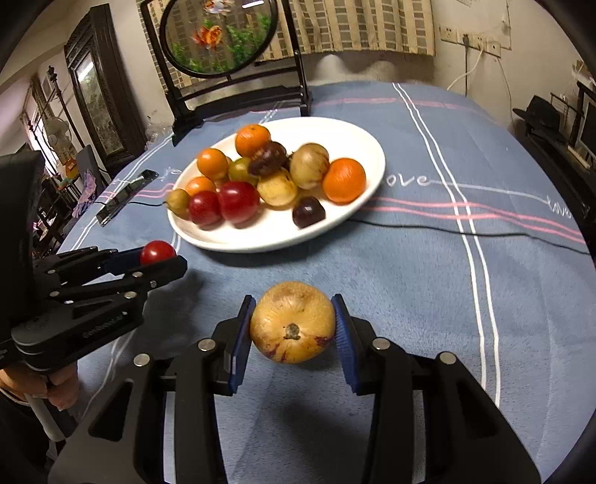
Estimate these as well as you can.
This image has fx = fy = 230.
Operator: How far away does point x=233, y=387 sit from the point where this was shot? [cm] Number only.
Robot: 6.3
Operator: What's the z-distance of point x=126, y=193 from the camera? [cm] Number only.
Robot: 36.1
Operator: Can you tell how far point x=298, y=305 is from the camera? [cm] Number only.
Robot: 9.9
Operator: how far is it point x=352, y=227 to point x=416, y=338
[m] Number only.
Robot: 0.109
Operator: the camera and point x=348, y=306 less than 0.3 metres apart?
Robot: yes
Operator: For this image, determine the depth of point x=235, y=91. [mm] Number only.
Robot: 1023
